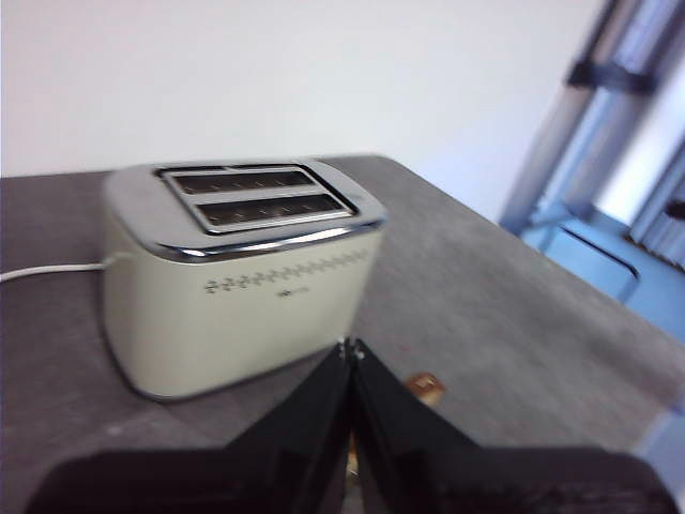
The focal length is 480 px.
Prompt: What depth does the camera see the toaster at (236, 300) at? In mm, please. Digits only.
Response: 400

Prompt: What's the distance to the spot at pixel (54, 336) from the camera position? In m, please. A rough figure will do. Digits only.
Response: 0.48

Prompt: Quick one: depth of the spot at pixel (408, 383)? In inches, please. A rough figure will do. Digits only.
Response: 15

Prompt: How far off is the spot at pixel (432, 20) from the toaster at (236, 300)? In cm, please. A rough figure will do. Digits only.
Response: 90

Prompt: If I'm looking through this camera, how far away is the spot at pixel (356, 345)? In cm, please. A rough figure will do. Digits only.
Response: 13

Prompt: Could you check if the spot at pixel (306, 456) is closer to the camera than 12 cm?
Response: yes

